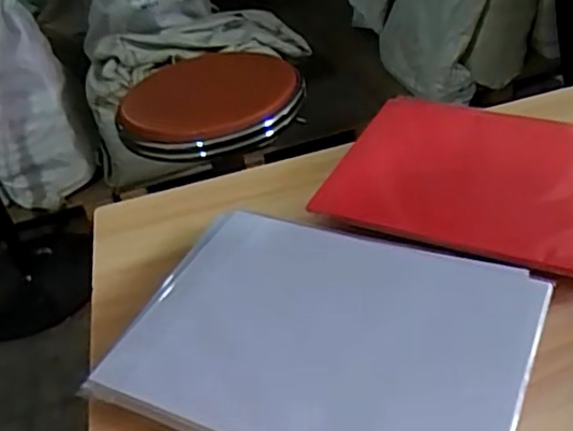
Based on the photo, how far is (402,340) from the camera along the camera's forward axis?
1.668ft

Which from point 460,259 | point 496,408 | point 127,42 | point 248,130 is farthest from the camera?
point 127,42

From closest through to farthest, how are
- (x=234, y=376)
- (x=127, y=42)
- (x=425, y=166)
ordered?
(x=234, y=376)
(x=425, y=166)
(x=127, y=42)

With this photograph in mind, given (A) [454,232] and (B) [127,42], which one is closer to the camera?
(A) [454,232]

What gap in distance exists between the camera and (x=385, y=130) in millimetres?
713

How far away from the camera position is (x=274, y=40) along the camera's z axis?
6.562ft

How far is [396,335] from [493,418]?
0.327ft

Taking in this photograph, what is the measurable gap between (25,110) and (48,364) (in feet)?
2.324

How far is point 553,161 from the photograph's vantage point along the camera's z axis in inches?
24.04

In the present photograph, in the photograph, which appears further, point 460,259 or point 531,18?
point 531,18

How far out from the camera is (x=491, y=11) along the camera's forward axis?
6.505 feet

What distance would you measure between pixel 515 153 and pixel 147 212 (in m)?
0.385

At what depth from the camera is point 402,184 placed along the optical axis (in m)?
0.639

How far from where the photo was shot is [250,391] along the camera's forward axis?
1.643 ft

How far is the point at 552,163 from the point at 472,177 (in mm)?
78

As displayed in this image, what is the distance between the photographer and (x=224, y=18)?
6.722ft

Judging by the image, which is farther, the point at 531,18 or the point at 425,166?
the point at 531,18

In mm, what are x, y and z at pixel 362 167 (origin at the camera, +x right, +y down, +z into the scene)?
(81, -53, 682)

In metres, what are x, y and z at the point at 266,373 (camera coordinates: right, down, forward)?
(-0.013, 0.117, 0.512)

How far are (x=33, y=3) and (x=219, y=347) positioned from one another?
7.696ft

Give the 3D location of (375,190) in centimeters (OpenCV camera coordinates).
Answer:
(9.0, -2.7, 65.0)

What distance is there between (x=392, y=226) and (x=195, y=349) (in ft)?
0.684

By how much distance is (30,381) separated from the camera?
1738 millimetres
